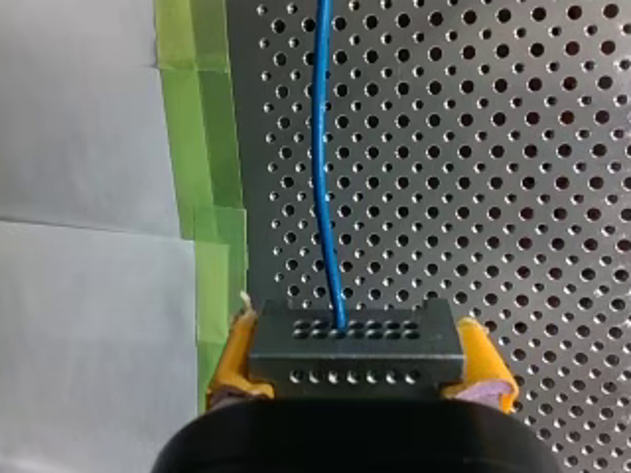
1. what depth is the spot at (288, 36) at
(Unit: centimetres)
Maybe 38.9 cm.
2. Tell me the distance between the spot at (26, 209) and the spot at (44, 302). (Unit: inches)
Roughly 3.1 in.
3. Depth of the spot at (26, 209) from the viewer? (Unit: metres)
The depth is 0.480 m.
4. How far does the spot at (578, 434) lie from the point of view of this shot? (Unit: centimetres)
The depth is 41.0 cm.
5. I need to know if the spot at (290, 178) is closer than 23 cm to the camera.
No
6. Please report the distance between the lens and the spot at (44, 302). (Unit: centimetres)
Looks like 50.0 cm.
